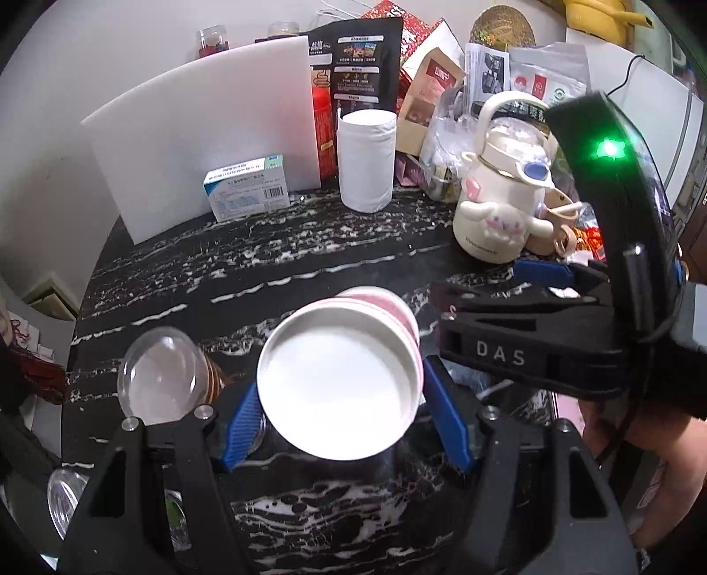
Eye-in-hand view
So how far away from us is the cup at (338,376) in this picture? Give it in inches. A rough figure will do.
About 4 inches
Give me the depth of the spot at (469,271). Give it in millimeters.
About 310 millimeters
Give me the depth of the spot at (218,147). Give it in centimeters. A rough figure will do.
About 34 centimeters
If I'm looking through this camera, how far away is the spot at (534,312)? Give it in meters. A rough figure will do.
About 0.09 meters
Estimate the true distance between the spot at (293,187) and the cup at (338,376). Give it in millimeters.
About 390 millimeters
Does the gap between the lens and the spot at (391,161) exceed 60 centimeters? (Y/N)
N
